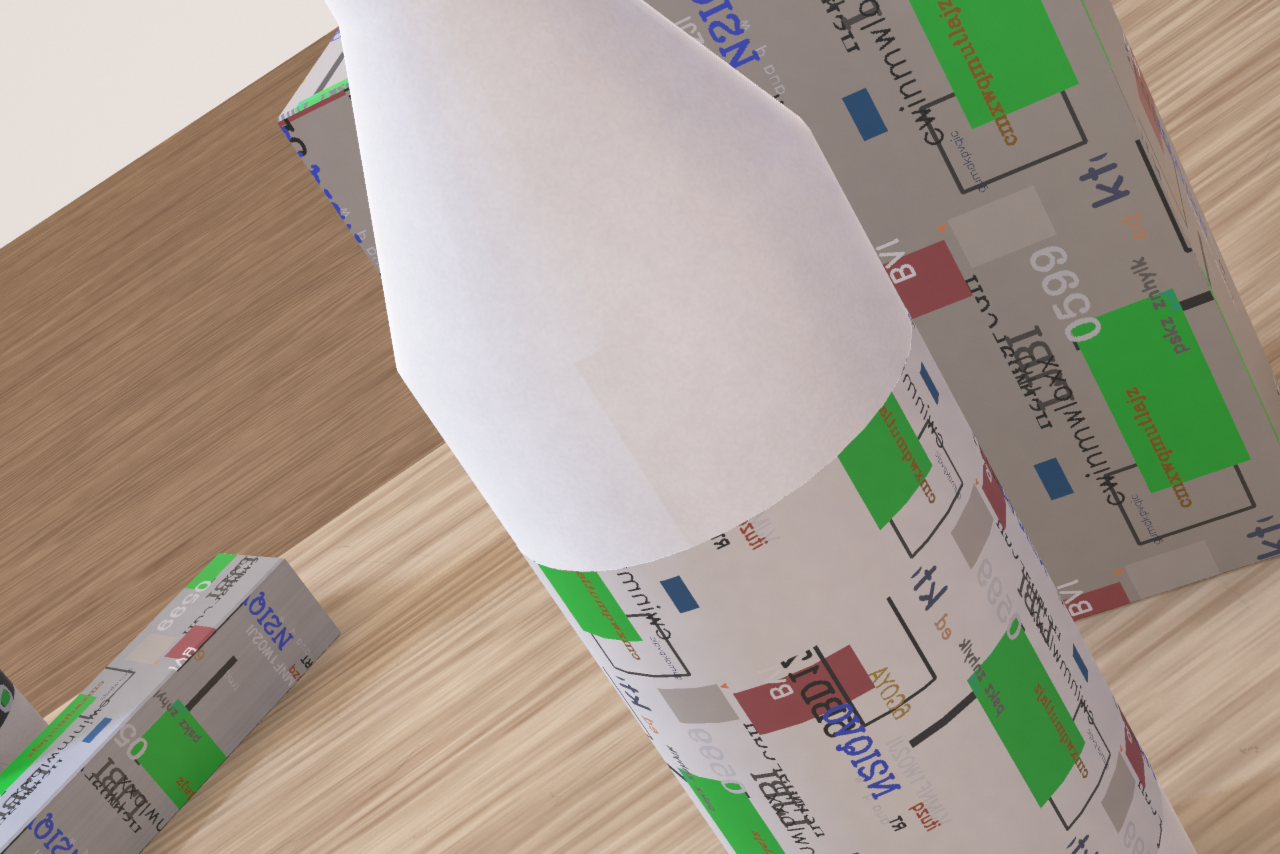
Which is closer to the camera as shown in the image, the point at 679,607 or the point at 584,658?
the point at 679,607

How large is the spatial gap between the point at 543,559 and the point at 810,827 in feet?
0.211

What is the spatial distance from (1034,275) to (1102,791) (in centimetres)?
13.2

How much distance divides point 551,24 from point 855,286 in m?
0.061

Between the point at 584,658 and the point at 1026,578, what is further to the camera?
the point at 584,658

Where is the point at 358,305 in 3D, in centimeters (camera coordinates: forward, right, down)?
(293.9, -42.4, -18.3)

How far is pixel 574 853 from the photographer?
507mm

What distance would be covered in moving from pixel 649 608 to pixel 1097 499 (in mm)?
188

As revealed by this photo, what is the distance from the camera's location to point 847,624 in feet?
0.996

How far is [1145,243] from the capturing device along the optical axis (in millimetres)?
421

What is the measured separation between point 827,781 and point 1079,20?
171 mm

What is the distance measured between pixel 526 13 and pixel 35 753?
430 mm

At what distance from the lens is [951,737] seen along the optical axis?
31.7 centimetres

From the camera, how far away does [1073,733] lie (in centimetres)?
33.3

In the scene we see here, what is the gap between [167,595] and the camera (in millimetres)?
2424

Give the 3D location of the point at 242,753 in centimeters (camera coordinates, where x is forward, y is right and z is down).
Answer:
(64.0, -13.0, 10.7)

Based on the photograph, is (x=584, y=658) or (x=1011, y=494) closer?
(x=1011, y=494)

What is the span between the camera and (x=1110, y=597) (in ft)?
1.554

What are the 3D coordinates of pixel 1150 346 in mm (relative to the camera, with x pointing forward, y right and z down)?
(434, 114, -18)

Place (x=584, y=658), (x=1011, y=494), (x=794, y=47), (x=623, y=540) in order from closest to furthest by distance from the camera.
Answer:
(x=623, y=540) < (x=794, y=47) < (x=1011, y=494) < (x=584, y=658)

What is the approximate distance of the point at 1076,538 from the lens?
1.527ft

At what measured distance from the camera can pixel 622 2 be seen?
0.288 metres

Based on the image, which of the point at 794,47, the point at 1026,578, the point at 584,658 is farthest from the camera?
the point at 584,658
